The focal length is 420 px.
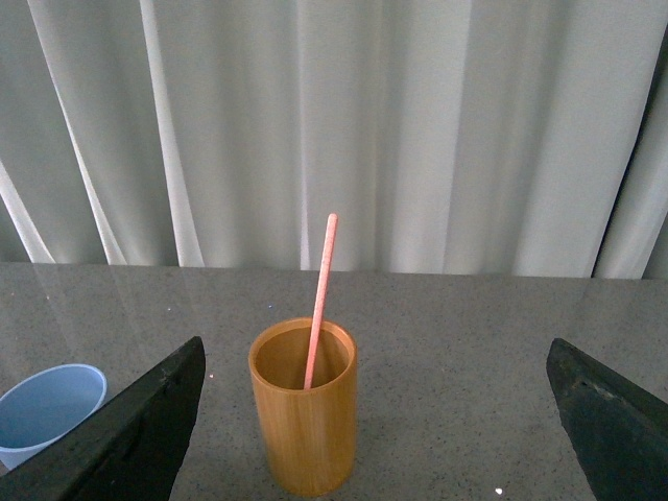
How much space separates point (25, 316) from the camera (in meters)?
0.572

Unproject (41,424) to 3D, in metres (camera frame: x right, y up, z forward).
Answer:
(-0.241, -0.139, 0.339)

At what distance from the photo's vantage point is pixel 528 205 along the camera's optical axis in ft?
1.947

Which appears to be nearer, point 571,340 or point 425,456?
point 425,456

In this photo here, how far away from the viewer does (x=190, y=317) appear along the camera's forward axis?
568 millimetres

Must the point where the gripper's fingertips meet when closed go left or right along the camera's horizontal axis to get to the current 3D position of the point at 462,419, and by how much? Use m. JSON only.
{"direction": "right", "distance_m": 0.122}

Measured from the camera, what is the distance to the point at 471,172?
22.26 inches

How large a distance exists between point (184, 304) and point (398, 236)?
1.087ft

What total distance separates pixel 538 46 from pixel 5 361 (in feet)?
2.436

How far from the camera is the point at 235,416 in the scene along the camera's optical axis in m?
0.423

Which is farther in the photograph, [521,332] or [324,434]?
[521,332]

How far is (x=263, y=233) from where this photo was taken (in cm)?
67.4

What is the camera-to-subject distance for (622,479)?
7.7 centimetres

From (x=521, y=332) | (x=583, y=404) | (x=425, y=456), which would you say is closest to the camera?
(x=583, y=404)

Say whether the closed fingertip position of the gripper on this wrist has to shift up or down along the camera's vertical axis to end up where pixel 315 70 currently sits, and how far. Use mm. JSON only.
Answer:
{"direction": "up", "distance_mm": 248}

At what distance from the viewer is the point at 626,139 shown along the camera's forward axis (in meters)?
0.521

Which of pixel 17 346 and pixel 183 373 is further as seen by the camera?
pixel 17 346

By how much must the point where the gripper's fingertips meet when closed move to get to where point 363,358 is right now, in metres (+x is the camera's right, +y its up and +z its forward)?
(0.027, -0.100, 0.394)

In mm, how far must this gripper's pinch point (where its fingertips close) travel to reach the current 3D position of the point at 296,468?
270

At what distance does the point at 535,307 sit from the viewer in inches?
22.77

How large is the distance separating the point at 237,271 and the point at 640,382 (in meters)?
0.549

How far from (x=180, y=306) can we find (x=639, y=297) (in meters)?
0.660

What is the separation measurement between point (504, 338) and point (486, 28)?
370 millimetres

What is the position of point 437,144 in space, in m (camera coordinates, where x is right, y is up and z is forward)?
(0.137, 0.147, 0.548)

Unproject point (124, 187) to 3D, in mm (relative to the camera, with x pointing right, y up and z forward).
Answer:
(-310, 101, 612)

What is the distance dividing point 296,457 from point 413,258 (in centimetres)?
39.8

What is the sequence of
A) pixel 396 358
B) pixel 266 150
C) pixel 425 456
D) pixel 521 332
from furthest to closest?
pixel 266 150 > pixel 521 332 > pixel 396 358 > pixel 425 456
